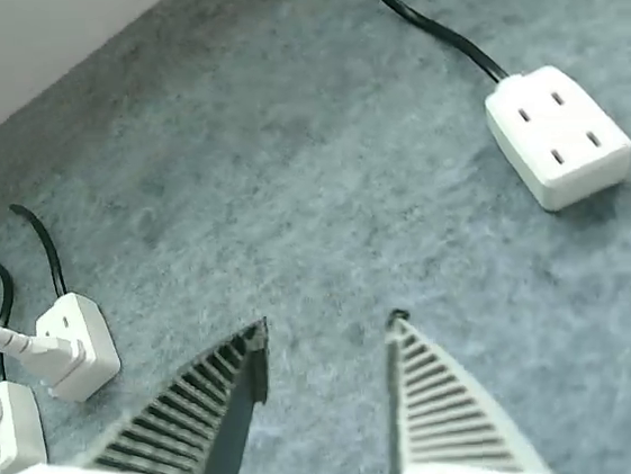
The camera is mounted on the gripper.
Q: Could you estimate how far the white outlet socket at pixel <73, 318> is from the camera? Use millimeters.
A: 249 mm or so.
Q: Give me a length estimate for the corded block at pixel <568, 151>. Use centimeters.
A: Somewhere around 5.2 cm.
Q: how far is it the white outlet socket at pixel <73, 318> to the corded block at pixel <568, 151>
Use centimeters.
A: Approximately 22.2 cm.
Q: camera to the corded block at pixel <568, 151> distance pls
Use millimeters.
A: 168 mm.
